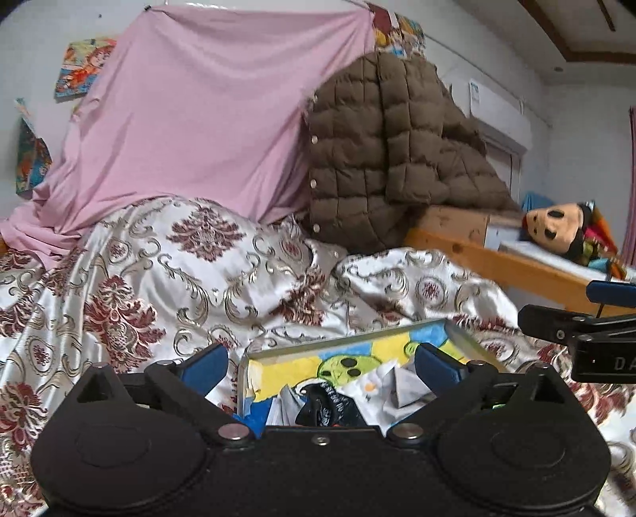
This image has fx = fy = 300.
does the spot at (100, 274) sit further than 70 cm away from the lens -> no
Find out if the spot at (346, 162) is farther than 100 cm from the camera -> no
Find the depth of the spot at (171, 125). -> Looks like 83.1 cm.
Distance from camera to the spot at (539, 86) minus distance to the spot at (375, 302): what is it? -> by 120.2 cm
